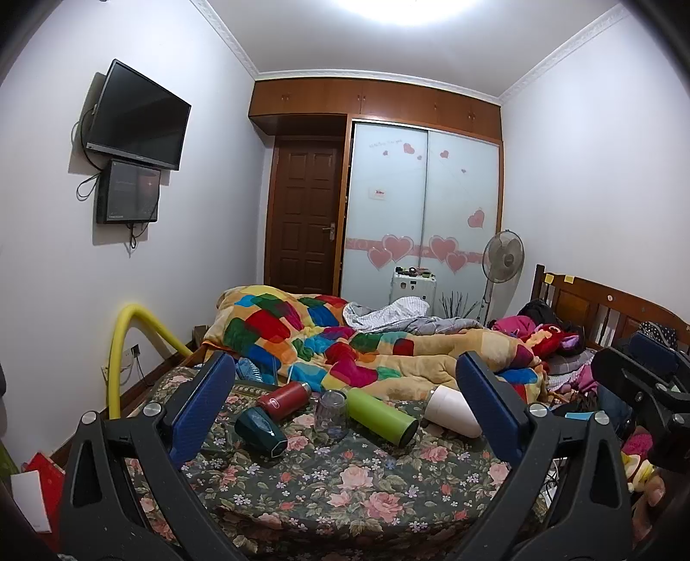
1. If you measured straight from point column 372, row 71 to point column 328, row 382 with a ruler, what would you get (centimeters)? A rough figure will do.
263 centimeters
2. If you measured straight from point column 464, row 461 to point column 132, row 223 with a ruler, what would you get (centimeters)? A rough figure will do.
161 centimeters
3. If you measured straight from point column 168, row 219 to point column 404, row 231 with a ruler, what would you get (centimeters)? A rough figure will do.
192 centimeters
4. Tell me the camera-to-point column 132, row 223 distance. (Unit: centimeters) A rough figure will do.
102 centimeters
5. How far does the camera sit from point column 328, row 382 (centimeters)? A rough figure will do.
77 centimeters
